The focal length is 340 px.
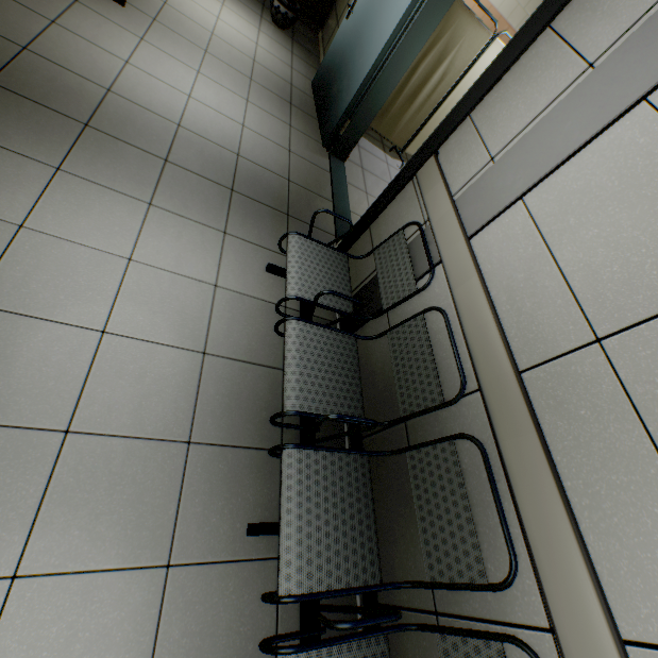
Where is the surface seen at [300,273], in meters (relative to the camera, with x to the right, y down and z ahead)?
(-0.17, -0.33, 2.02)

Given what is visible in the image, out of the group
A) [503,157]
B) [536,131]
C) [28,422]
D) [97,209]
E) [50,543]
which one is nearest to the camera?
[50,543]

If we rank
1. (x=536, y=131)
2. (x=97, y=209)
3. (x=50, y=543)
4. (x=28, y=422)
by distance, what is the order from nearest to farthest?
(x=50, y=543) → (x=28, y=422) → (x=536, y=131) → (x=97, y=209)

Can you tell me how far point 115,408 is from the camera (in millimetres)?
1591

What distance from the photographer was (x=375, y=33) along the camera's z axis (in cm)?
329

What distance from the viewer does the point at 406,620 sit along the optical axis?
155 centimetres

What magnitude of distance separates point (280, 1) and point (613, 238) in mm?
5830

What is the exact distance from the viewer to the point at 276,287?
250 centimetres

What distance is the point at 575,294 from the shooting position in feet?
4.17

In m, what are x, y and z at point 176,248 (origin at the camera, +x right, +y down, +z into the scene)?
(-0.98, -0.52, 2.20)

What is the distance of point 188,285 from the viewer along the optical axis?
211 centimetres

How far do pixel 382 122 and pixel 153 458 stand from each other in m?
4.77

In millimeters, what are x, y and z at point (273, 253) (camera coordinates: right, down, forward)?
(-433, -592, 2658)

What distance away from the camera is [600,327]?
1.18 meters

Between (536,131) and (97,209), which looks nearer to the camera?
(536,131)

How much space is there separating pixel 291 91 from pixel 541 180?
3834mm

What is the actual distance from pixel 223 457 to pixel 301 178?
2737mm

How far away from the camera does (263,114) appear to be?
3592 millimetres

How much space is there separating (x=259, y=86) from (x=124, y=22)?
132cm

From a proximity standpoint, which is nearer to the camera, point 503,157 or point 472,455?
point 472,455

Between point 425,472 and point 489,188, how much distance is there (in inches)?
55.9

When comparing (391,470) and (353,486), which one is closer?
(353,486)

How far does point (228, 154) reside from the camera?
9.67ft
